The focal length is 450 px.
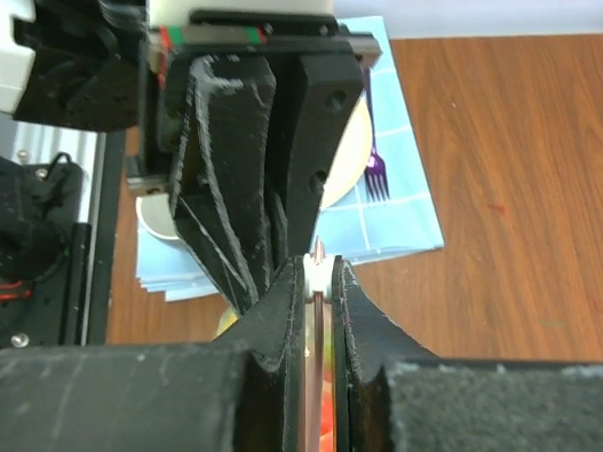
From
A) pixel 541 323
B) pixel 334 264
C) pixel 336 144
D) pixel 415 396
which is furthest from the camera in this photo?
pixel 541 323

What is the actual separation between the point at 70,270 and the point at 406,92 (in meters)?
0.417

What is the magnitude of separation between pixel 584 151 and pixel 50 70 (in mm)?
528

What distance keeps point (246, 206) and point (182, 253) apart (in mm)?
329

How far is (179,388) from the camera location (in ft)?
0.107

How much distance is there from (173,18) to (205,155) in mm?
40

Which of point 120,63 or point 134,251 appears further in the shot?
point 134,251

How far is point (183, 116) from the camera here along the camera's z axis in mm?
152

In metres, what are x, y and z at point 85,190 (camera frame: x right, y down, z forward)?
(-0.233, -0.038, 0.494)

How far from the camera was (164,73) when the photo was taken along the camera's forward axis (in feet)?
0.441

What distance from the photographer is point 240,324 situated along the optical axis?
0.298 ft

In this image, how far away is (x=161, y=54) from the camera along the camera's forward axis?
131 mm

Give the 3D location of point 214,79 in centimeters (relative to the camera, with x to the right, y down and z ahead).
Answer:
(-2.4, -4.0, 12.2)

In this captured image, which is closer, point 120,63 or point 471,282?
point 120,63

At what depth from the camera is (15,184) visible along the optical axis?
36.2 centimetres

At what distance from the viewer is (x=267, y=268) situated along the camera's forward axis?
16.6 cm

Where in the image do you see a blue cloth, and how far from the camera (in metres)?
[406,207], 0.474 metres

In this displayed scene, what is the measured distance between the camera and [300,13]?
139mm
